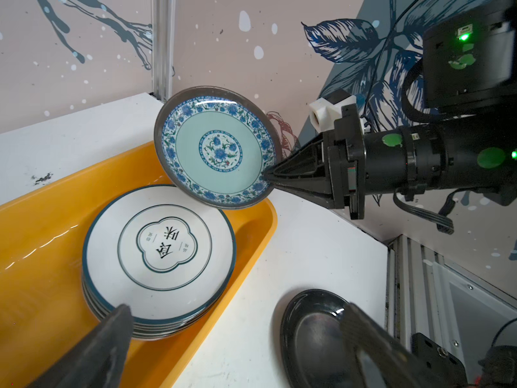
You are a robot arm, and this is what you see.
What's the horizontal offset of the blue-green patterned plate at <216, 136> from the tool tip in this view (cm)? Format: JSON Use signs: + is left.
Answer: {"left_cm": 2.3}
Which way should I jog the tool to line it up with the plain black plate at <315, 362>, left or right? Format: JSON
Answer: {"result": "right"}
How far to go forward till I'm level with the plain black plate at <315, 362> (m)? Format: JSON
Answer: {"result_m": 0.091}
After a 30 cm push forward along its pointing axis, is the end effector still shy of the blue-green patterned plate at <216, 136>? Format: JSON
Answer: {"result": false}
